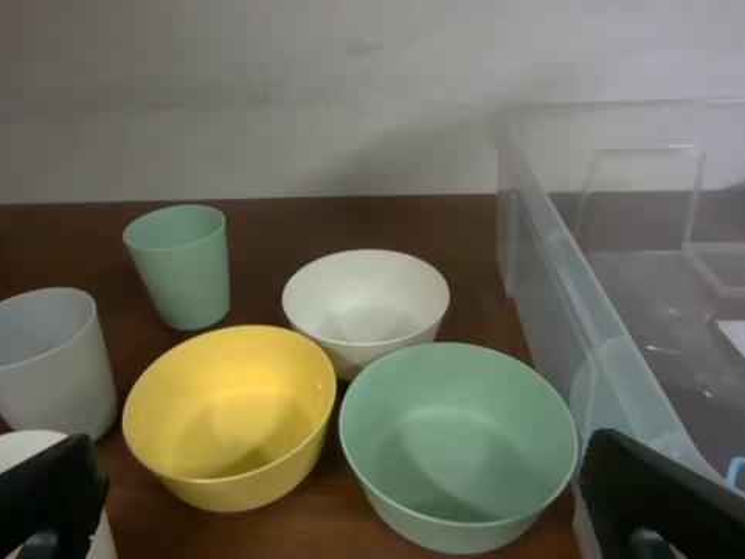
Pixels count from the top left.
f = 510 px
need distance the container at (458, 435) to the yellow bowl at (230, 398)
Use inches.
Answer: It's about 5.6 in.
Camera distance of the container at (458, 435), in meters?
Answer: The container at (458, 435) sits about 0.306 m away.
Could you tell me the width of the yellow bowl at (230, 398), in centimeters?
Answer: I'd estimate 10.5 cm.
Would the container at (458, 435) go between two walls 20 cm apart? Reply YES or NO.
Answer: YES
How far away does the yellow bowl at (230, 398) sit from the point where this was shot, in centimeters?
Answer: 31.4 cm, roughly.
